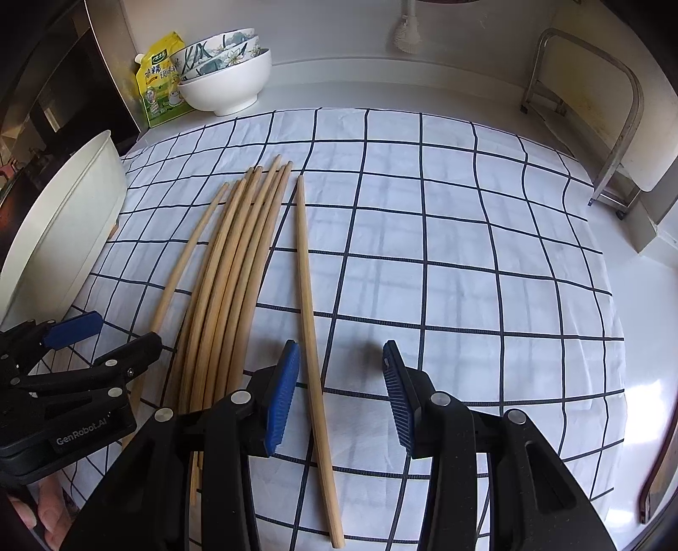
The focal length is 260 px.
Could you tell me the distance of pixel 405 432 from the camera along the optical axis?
2.90 inches

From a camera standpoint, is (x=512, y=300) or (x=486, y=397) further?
(x=512, y=300)

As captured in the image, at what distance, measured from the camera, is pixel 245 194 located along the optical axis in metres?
0.183

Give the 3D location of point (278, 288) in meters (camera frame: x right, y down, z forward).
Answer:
(-0.036, 0.000, 0.148)

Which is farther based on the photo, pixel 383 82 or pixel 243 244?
pixel 383 82

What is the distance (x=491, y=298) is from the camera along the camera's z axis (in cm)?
13.4

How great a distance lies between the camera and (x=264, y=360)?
5.10 inches

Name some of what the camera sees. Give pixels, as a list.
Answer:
- yellow seasoning pouch [159, 80]
- white tub [64, 221]
- metal rack [630, 126]

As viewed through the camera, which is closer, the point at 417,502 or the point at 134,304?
the point at 417,502

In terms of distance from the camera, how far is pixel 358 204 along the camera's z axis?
0.173 m

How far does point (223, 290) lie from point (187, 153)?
0.202 meters

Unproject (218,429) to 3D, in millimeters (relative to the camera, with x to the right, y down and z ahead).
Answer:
(-35, 41, 62)

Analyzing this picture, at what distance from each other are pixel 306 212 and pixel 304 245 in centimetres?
3.0

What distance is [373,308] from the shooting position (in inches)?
5.45

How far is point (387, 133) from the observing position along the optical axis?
0.627 ft

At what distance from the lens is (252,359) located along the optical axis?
0.130 metres

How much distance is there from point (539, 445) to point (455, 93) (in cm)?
41.8

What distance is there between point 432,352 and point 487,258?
7.2 centimetres
